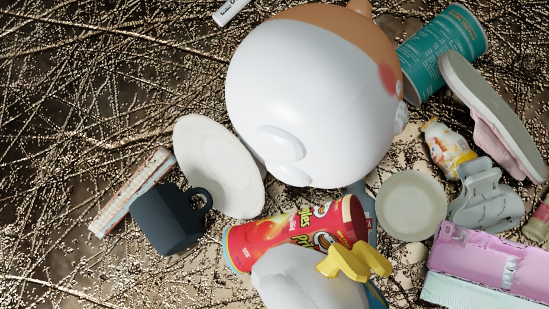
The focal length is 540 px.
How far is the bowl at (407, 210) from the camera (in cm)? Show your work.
Opposite edges: (375, 206), (447, 206)
True span ≈ 11.8 cm
Apparent span = 447 - 375 = 72 px
Depth = focal length × true span / apparent span = 540 × 11.8 / 72 = 88.5 cm
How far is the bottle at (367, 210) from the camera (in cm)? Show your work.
Opposite edges: (347, 185), (376, 247)
True span ≈ 11.2 cm
Apparent span = √((376 - 347)² + (247 - 185)²) = 68 px
Depth = focal length × true span / apparent span = 540 × 11.2 / 68 = 88.9 cm
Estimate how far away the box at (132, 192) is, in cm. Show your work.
Opposite edges: (170, 152), (92, 233)
True span ≈ 18.7 cm
Apparent span = √((170 - 92)² + (233 - 152)²) = 112 px
Depth = focal length × true span / apparent span = 540 × 18.7 / 112 = 90.2 cm
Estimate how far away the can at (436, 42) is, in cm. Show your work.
Opposite edges: (403, 96), (484, 31)
True span ≈ 17.1 cm
Apparent span = √((484 - 403)² + (96 - 31)²) = 104 px
Depth = focal length × true span / apparent span = 540 × 17.1 / 104 = 88.8 cm
